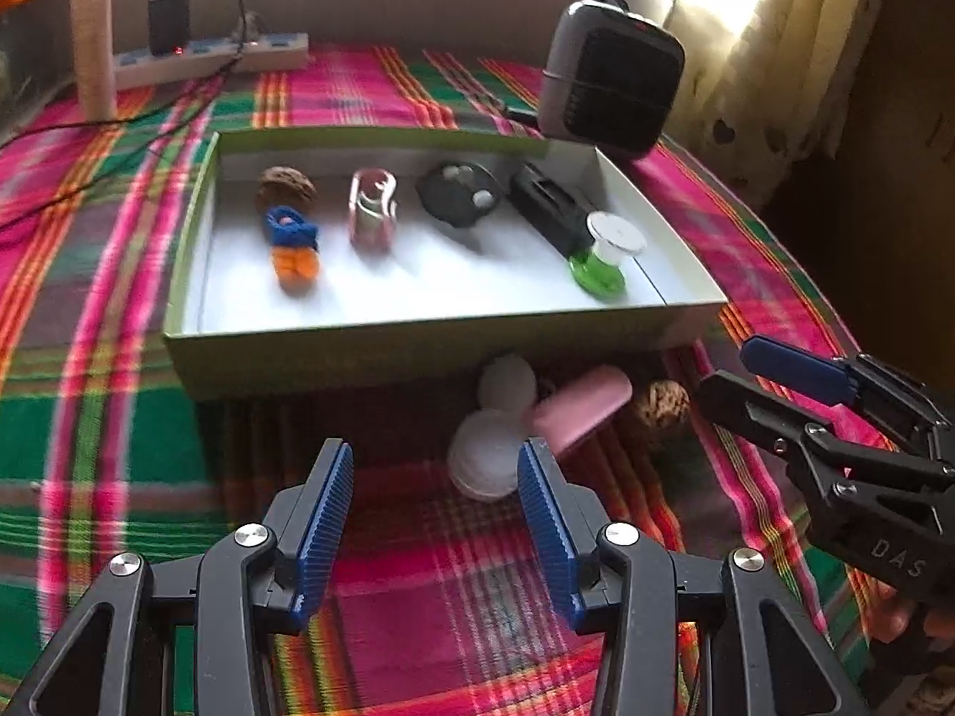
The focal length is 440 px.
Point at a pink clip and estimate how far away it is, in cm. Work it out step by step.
Position in the image: (372, 206)
Edge pixels: (349, 209), (396, 209)
Apparent span = 396 - 349 = 47 px
True span: about 2.3 cm
Distance from the camera = focal length * true span / apparent span = 440 * 2.3 / 47 = 21.5 cm
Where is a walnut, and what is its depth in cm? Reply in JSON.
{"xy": [281, 184], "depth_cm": 19.5}
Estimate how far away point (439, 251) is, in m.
0.218
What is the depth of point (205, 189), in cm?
17.7
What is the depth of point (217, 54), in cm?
33.2
